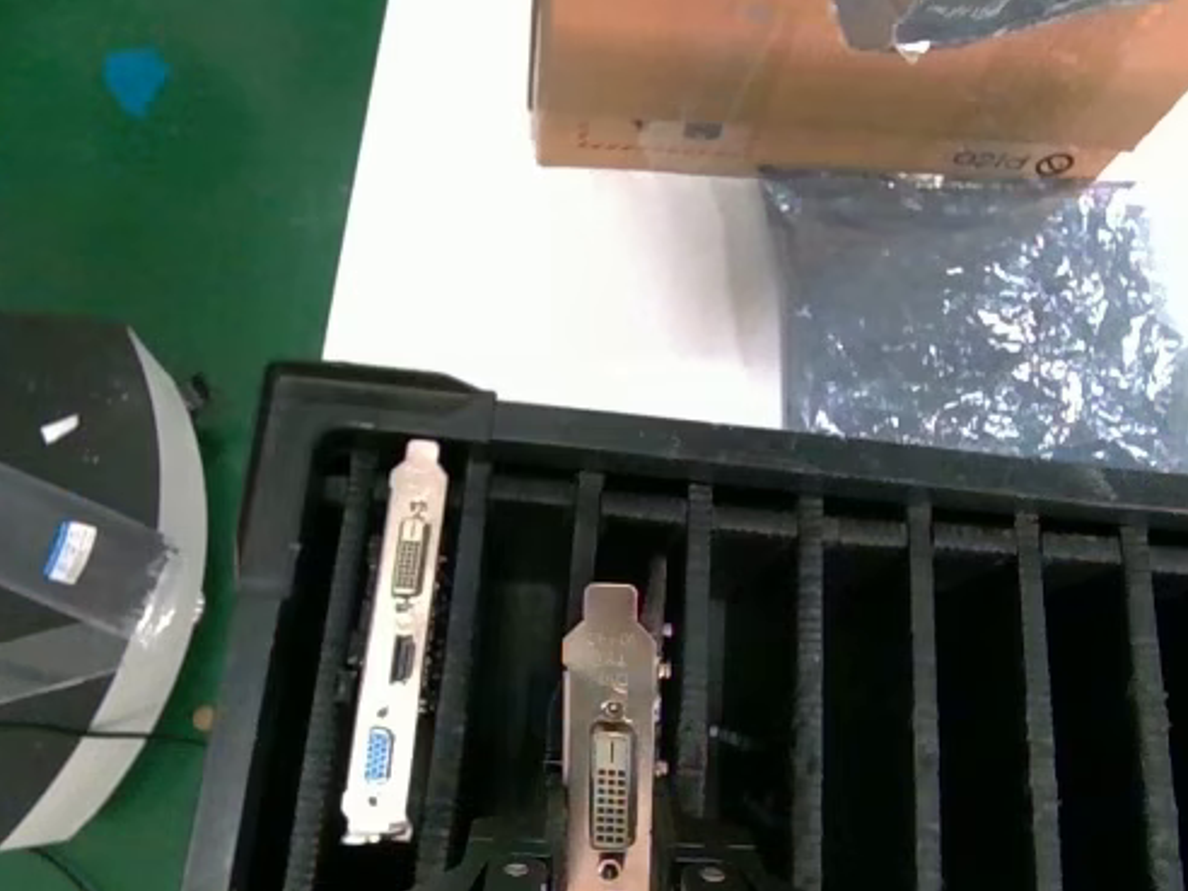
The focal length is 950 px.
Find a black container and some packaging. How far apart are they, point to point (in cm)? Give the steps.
Black container: at (993, 696), depth ≈ 34.0 cm
Packaging: at (6, 527), depth ≈ 86.4 cm
Gap in the image plane ≈ 66.4 cm
Depth gap = 86.4 - 34.0 = 52.4 cm
Straight-line distance = sqrt(gap in the image plane^2 + depth gap^2) = sqrt(66.4^2 + 52.4^2) = 84.6 cm
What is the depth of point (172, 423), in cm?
94.8
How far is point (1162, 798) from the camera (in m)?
0.313
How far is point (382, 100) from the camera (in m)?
0.529
